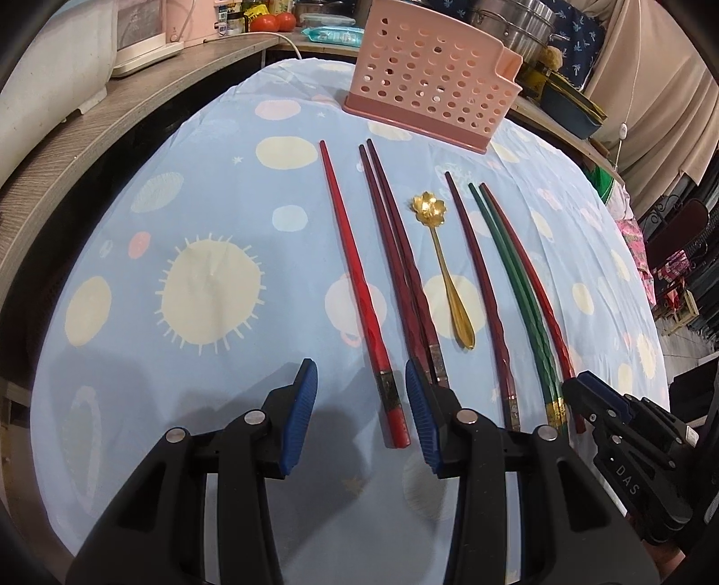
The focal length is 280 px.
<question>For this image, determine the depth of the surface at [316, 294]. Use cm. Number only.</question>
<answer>14.8</answer>
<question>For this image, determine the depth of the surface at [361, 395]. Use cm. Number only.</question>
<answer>12.7</answer>
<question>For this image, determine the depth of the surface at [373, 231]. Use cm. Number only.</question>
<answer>18.0</answer>
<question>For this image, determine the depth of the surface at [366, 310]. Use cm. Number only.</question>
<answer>14.9</answer>
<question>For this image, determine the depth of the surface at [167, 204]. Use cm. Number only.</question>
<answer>15.6</answer>
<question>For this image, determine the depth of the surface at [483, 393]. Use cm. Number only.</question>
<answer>13.9</answer>
